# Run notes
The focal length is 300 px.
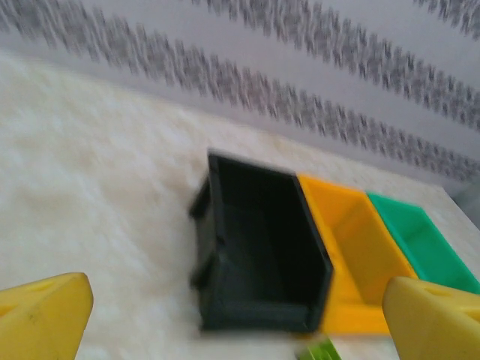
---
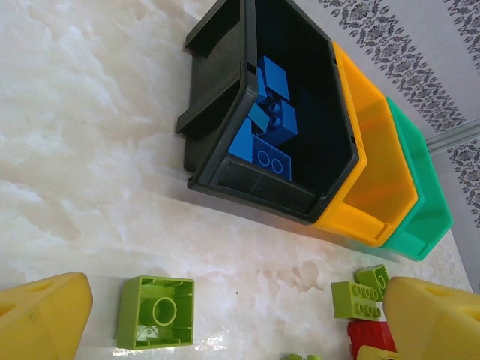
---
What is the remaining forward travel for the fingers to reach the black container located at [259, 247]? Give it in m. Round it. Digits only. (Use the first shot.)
0.23
